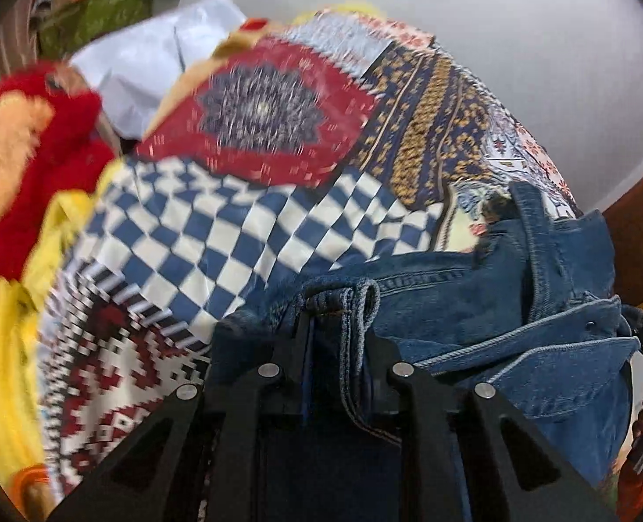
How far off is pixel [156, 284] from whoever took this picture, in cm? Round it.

About 11 cm

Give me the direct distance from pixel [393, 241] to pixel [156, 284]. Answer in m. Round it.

About 0.13 m

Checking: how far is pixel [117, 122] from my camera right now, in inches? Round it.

About 10 in

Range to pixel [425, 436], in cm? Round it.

About 5 cm

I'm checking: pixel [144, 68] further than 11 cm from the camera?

Yes

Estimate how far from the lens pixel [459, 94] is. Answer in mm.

About 292 mm

